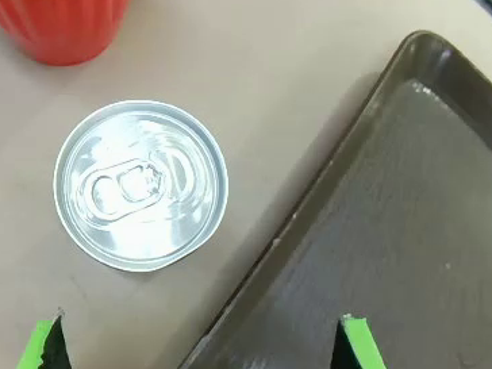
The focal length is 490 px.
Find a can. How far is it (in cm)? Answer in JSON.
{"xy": [141, 185], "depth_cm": 13.7}
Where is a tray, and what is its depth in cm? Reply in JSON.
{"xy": [429, 234], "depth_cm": 26.5}
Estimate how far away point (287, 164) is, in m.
0.265
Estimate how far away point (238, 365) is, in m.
0.241
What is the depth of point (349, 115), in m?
0.275
